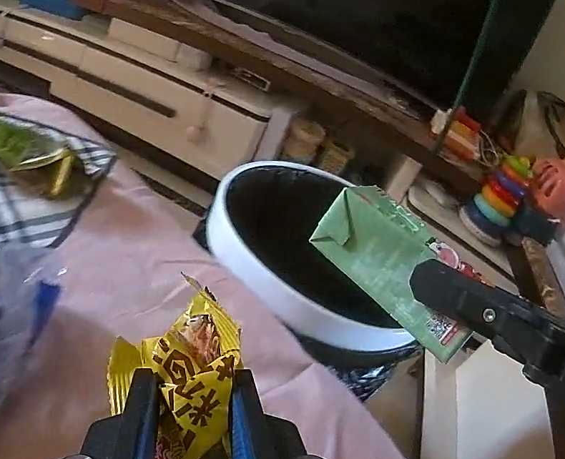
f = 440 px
**Question:** how far away is point <237, 435> from the crumpled yellow snack wrapper at pixel <191, 376>
**Answer:** Roughly 2.1 cm.

**Question:** From this vantage point, how far off is point <548, 301>?
**Answer:** Roughly 75.3 cm.

**Question:** how far between point <64, 267> and point <438, 436>
**Answer:** Roughly 93.4 cm.

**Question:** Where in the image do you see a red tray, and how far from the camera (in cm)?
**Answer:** No red tray visible.

